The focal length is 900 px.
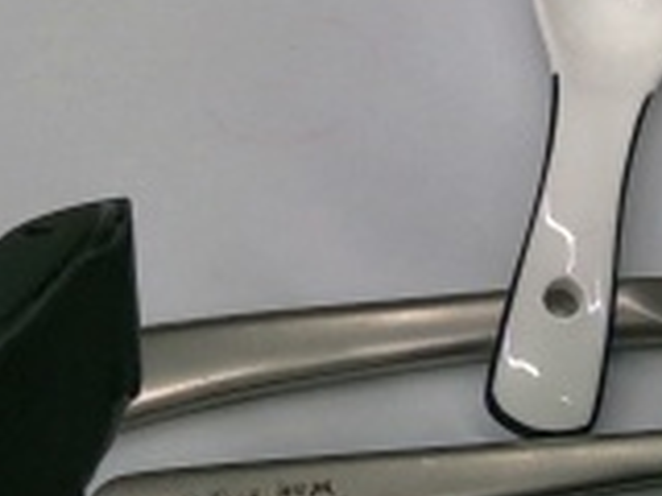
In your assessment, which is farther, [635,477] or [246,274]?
[246,274]

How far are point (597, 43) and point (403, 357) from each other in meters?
0.075

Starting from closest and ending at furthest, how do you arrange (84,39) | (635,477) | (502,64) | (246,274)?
(635,477) < (246,274) < (502,64) < (84,39)

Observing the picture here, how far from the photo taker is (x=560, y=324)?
13.6 cm

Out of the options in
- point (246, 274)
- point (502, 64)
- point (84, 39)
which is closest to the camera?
point (246, 274)

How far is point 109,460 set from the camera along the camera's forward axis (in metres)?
0.147

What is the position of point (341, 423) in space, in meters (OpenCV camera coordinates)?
(0.002, 0.027, 0.144)

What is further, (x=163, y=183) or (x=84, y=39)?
(x=84, y=39)

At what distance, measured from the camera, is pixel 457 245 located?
16.0 centimetres

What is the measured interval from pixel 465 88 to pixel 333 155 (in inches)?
1.23

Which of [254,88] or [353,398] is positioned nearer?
[353,398]

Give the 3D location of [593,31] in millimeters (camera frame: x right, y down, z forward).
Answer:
(53, -43, 174)

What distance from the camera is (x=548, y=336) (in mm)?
136

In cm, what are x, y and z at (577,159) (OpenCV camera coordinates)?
(4.2, -1.5, 15.0)

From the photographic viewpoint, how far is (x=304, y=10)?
8.11 inches

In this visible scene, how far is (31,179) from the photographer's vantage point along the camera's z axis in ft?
0.614

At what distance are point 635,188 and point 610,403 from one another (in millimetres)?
44

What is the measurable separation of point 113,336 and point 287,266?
0.275ft

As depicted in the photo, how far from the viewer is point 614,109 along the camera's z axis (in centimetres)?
15.7

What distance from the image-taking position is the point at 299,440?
144 mm

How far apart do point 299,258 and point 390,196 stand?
2.1cm

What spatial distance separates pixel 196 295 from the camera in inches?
6.41

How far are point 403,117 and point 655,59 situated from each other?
0.051 metres
